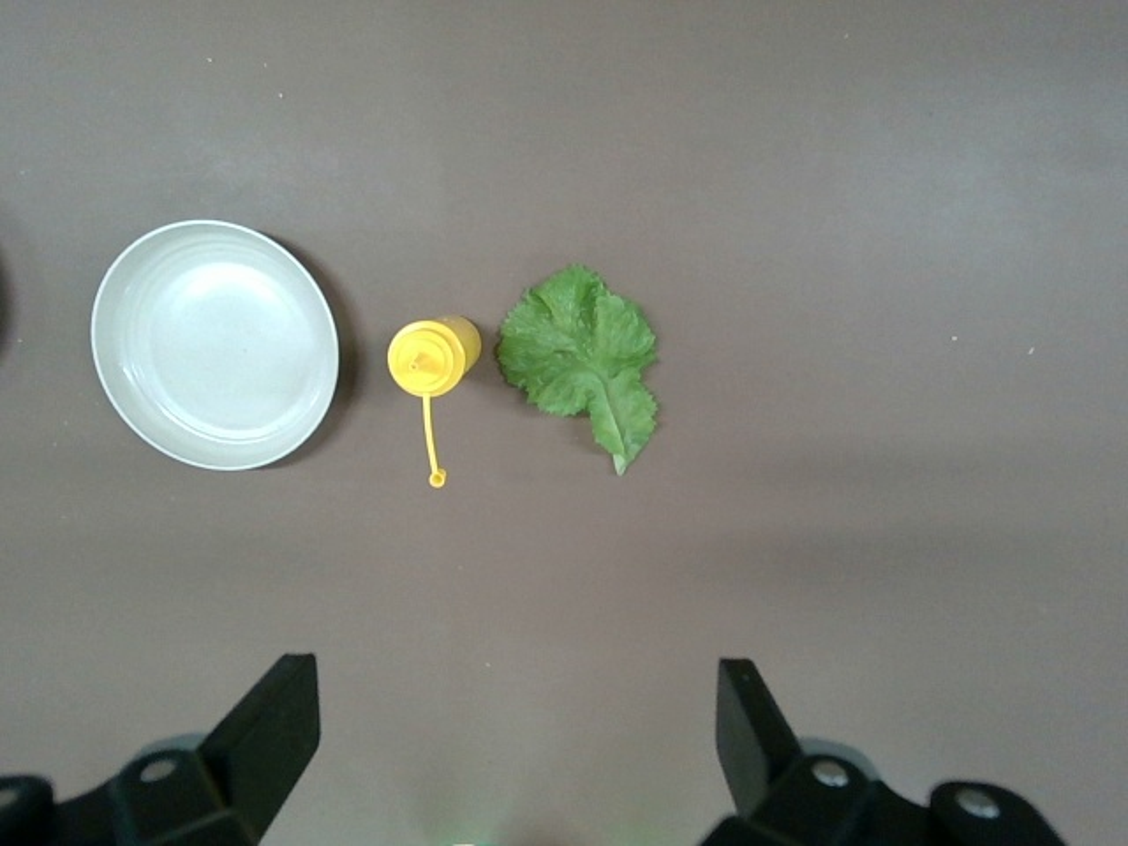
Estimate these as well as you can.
Is the leaf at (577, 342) narrow enough for the robot's fingers, which open to 62 mm?
a: Yes
b: No
Answer:
b: No
Express, in the camera's frame, the shift needed to bring the yellow squeeze bottle at (432, 353) to the location of the leaf at (577, 342): left/right, up/down, forward/back.
a: 88 mm to the right, then 23 mm up, then 136 mm forward
b: 88 mm to the right, then 23 mm down, then 136 mm forward
c: 88 mm to the left, then 23 mm down, then 136 mm forward
d: 88 mm to the left, then 23 mm up, then 136 mm forward
Answer:
a: 88 mm to the right, then 23 mm up, then 136 mm forward
